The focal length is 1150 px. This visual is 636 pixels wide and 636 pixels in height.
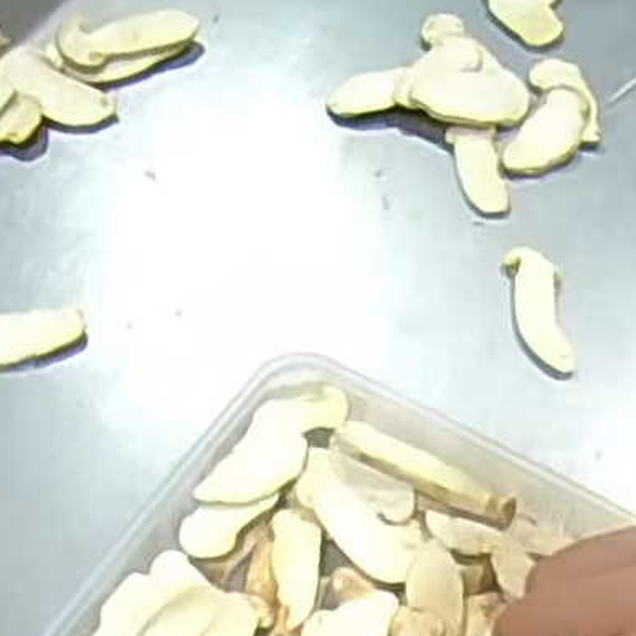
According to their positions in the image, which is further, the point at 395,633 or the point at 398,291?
the point at 398,291

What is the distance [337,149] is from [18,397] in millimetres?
165

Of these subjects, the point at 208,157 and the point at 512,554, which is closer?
the point at 512,554

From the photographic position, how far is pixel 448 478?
369 millimetres

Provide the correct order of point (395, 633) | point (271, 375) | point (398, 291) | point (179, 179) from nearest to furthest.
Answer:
point (395, 633) < point (271, 375) < point (398, 291) < point (179, 179)

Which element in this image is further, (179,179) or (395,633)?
(179,179)

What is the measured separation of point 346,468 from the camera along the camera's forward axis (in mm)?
367

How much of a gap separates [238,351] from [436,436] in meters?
0.090

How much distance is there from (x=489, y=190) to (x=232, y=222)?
0.103 meters

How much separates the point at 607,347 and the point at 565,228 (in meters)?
0.060

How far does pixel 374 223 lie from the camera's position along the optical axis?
44.8 centimetres

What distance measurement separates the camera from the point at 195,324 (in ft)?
1.435

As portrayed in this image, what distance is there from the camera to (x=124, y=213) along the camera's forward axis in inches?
18.54

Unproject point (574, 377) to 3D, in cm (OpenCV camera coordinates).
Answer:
(9.0, 2.1, 40.0)

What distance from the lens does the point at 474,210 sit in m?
0.453

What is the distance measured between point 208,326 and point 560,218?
14.3cm

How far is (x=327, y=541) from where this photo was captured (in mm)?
359

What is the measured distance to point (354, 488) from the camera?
0.366 metres

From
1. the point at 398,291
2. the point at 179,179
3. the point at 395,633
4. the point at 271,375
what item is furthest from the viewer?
the point at 179,179

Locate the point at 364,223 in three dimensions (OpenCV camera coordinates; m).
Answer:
(0.018, -0.036, 0.448)

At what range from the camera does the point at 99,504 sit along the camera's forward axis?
38.8cm

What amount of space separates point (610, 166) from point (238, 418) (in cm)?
19.1

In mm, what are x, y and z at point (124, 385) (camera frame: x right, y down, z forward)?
(-70, 25, 421)
